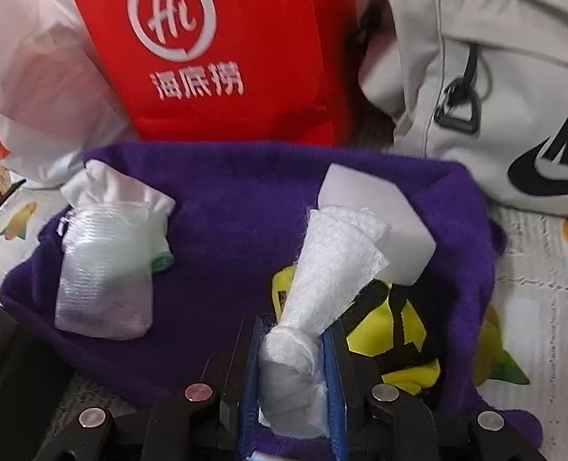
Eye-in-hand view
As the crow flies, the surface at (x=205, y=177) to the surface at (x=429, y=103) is 0.199 m.
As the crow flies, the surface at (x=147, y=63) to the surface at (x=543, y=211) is 0.357 m.
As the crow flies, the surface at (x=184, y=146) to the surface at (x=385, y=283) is 0.217 m.
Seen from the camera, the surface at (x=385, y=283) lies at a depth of 0.187 m.
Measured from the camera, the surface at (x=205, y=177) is 0.306 m away.
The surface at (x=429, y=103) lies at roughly 0.221 m from the camera.
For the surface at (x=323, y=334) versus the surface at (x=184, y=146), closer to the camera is the surface at (x=323, y=334).
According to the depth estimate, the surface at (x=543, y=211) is 0.218 m from the camera.
